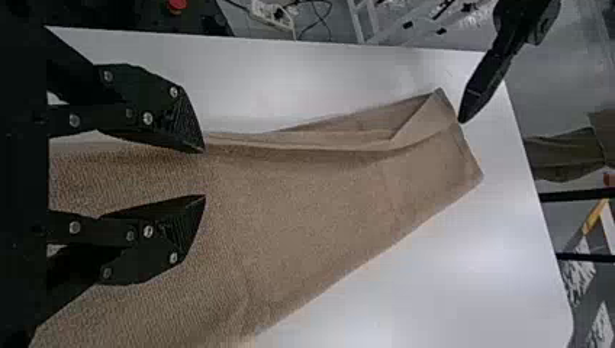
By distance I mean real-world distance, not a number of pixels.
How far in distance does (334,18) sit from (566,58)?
2864 mm

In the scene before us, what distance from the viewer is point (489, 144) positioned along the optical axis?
55.4 cm

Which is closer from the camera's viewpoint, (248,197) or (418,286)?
(248,197)

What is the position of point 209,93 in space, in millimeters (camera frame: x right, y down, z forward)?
(-86, -66, 263)

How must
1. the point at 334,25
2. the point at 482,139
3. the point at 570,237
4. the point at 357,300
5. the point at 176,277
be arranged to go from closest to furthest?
the point at 176,277
the point at 357,300
the point at 482,139
the point at 334,25
the point at 570,237

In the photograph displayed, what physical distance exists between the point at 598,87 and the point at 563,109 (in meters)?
0.33

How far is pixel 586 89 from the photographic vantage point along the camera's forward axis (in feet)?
10.12

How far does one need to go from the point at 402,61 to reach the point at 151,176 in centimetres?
36.1

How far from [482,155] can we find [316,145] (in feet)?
1.20

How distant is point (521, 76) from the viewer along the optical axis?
335.5cm

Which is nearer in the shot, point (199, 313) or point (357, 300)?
point (199, 313)

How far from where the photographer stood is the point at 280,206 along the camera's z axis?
0.904 feet

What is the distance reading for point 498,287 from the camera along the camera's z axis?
490 mm

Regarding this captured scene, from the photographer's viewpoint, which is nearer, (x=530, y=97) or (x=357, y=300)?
(x=357, y=300)

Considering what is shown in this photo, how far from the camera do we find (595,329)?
3099mm

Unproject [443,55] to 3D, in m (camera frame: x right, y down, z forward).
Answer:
(0.213, -0.191, 0.510)

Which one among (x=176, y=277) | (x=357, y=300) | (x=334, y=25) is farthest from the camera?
(x=334, y=25)

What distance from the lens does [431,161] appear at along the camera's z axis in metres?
0.42

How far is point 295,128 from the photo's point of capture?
30.6 cm

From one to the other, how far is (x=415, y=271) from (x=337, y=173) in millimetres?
166

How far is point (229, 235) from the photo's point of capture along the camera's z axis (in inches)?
9.59

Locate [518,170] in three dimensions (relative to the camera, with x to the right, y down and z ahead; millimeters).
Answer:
(402, -5, 609)

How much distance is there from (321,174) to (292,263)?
0.09m
